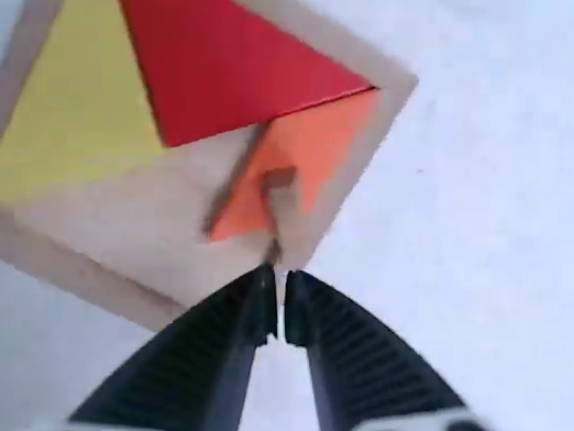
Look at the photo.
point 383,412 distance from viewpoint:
0.08 m.
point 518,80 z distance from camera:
0.18 m.
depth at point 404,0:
0.17 m.
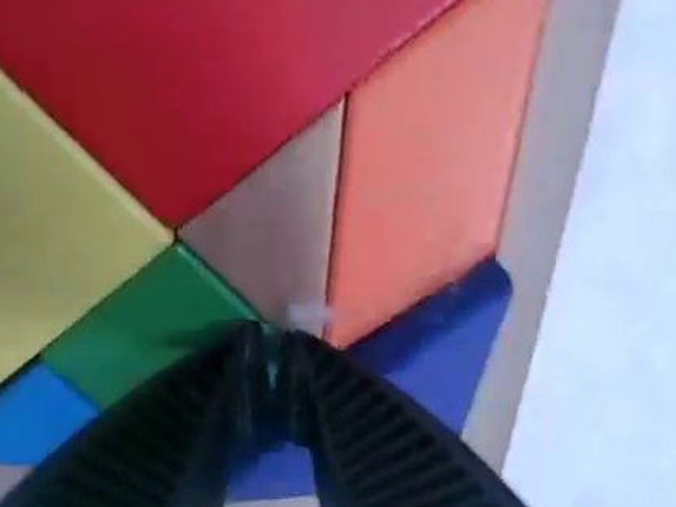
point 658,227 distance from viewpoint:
0.14 m.
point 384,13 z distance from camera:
0.11 m.
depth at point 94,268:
0.13 m.
